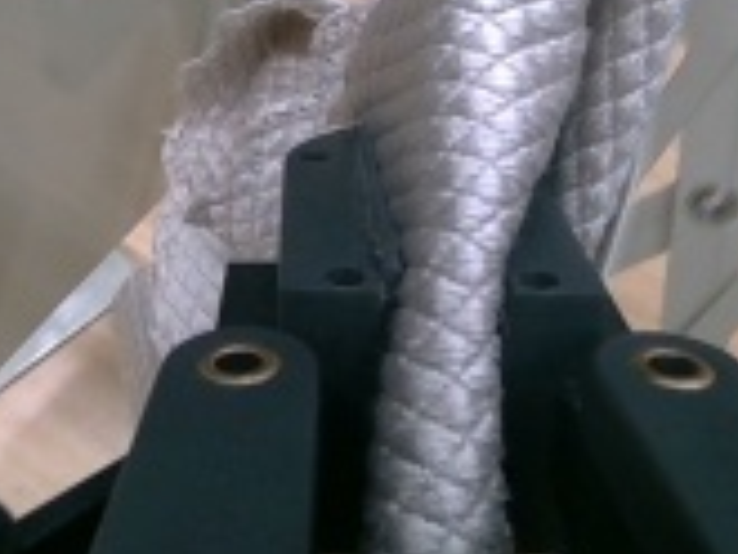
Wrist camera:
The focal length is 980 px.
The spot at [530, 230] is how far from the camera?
Approx. 89 millimetres.
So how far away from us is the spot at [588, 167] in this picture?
Approx. 98 millimetres.
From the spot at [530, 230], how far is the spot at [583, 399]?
Approx. 20 millimetres.
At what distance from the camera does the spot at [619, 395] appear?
Approx. 71 millimetres.
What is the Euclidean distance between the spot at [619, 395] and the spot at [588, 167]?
Approx. 34 millimetres.
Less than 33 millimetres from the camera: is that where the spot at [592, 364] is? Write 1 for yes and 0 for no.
0
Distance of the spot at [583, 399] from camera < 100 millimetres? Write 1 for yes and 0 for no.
1
